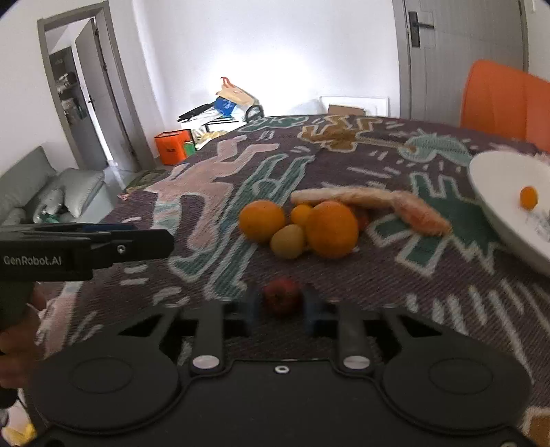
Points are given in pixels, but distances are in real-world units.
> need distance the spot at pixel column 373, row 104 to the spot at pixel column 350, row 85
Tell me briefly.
About 7.8 inches apart.
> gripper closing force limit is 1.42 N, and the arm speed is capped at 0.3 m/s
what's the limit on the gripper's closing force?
the closing force limit is 1.42 N.
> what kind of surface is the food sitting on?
it's on a table covered with a dark patterned cloth.
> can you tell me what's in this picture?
a black gripper reaches over a table with a patterned cloth, where there are some round orange and brown fruits, a few knobbly long things and a white plate, with a sofa and a doorway in the background.
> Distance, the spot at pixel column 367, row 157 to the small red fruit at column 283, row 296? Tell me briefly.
Looks like 9.7 inches.
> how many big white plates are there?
there's one white plate.
